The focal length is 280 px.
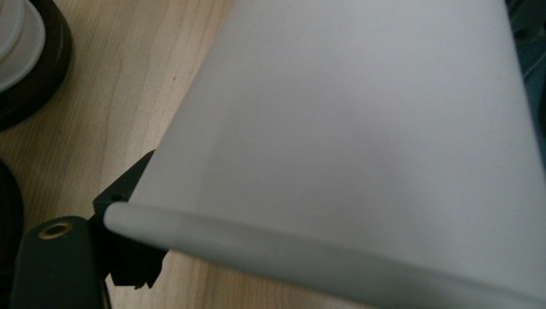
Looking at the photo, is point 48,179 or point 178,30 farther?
point 178,30

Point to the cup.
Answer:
[361, 129]

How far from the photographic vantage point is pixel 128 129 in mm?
159

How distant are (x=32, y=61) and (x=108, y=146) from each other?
57 mm

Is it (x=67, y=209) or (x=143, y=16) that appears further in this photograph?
(x=143, y=16)

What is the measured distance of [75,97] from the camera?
6.26 inches

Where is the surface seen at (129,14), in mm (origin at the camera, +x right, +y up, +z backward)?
(-92, 90, -179)

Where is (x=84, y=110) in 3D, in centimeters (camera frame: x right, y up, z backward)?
(-10.7, 2.5, -15.8)

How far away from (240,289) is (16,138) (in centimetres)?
14.4

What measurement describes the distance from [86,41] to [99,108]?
0.151ft

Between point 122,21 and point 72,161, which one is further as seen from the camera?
point 122,21

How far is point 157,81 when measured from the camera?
16.9 cm

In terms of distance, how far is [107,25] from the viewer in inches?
6.87

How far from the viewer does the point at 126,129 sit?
0.159 metres

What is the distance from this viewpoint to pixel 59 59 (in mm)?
155

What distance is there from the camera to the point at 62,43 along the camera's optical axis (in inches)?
6.19

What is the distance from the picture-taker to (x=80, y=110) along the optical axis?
0.517 ft
